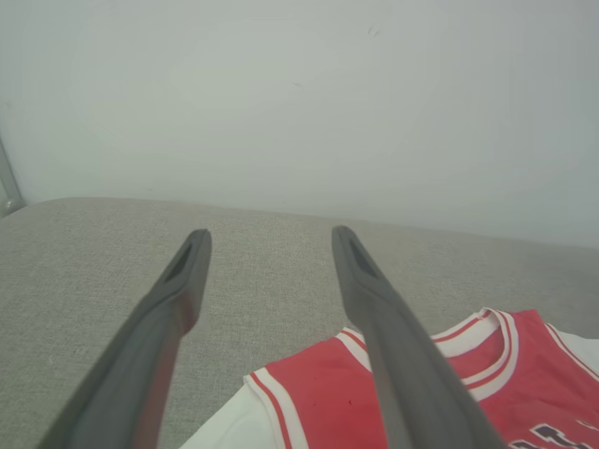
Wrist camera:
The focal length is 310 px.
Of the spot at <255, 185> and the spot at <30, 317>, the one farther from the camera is the spot at <255, 185>.
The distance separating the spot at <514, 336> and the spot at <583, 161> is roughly 0.53 m.
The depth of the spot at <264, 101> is 0.52 m.
